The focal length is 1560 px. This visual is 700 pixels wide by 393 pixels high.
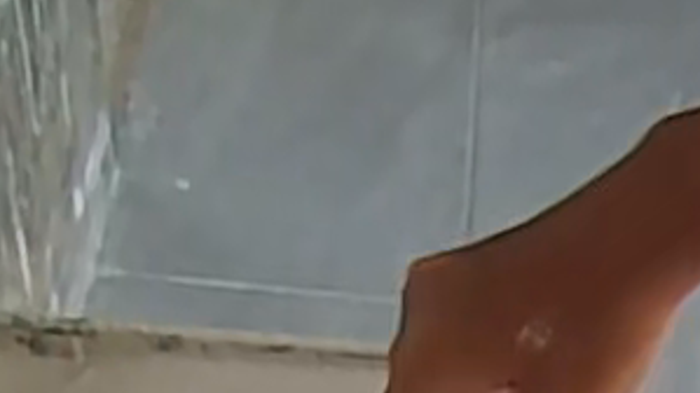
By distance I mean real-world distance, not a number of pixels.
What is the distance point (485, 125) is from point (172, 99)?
0.262 m

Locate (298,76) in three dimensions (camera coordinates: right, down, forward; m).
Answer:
(-0.044, -0.103, 1.348)

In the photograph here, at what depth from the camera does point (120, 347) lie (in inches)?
24.60

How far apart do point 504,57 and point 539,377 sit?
915 mm

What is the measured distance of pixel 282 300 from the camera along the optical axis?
1.221m

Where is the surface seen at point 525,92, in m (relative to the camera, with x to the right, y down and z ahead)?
(0.149, -0.088, 1.336)

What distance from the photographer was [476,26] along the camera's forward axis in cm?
138.9

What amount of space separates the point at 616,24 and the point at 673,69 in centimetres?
6.8

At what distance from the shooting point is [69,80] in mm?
1036

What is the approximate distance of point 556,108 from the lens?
4.287ft

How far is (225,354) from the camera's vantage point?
2.052 ft

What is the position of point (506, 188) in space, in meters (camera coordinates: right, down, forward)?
(0.122, -0.006, 1.216)

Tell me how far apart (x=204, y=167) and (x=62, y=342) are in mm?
654

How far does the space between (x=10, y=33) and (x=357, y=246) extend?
0.459 metres

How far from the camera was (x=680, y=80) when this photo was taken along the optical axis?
4.410 feet

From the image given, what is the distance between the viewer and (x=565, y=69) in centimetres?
136.2

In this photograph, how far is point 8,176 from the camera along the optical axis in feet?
2.950
